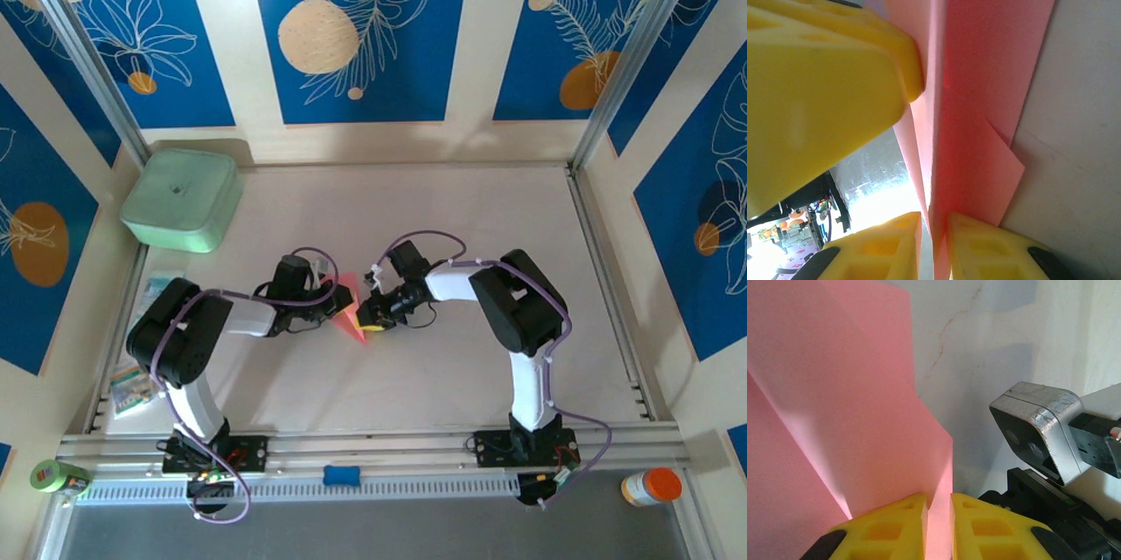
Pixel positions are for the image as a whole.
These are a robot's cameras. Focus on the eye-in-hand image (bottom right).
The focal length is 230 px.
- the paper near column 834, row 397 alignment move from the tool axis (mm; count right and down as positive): (-37, -44)
